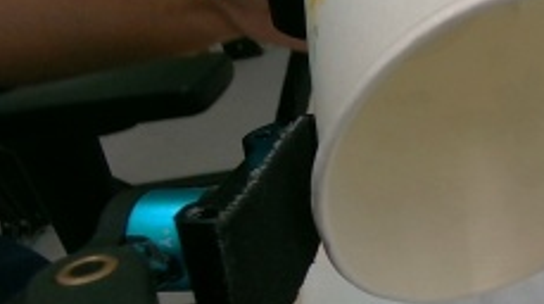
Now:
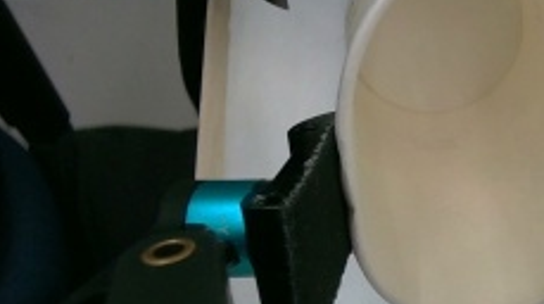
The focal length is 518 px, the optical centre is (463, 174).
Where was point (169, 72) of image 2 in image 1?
hidden
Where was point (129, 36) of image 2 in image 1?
hidden
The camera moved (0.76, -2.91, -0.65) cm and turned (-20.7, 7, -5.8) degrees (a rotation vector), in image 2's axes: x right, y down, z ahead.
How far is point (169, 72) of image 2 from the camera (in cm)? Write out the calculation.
Same point in image 1: hidden, so can't triangulate
Depth by eye ≈ 122.6 cm
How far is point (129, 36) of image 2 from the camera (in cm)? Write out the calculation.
Same point in image 1: hidden, so can't triangulate
Depth by eye ≈ 128.6 cm
